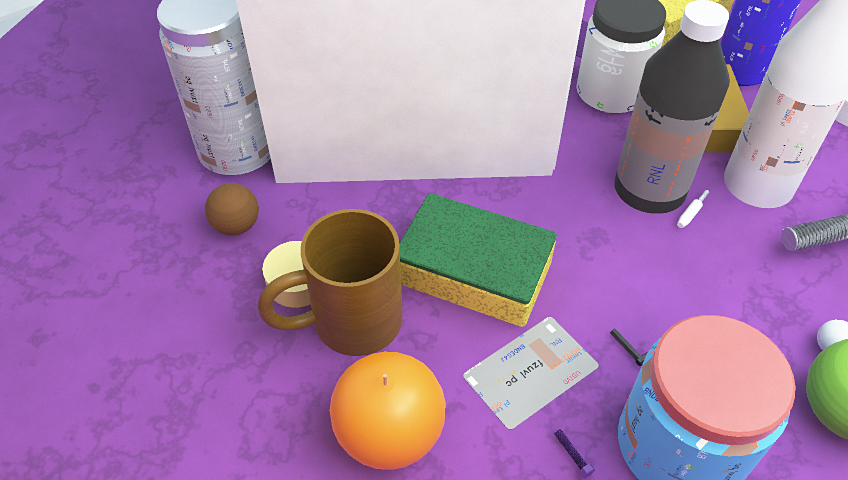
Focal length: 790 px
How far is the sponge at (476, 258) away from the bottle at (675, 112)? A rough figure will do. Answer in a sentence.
A string stretched from the sponge at (476, 258) to the bottle at (675, 112) would measure 7 inches.
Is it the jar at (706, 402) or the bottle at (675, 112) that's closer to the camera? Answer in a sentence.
Between the jar at (706, 402) and the bottle at (675, 112), the one that comes first in depth is the jar.
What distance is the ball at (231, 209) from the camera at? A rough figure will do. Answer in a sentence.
Measured from the camera, the ball at (231, 209) is 25 inches away.
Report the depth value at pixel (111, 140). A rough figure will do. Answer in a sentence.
The z-distance from the camera to pixel (111, 140) is 29 inches.
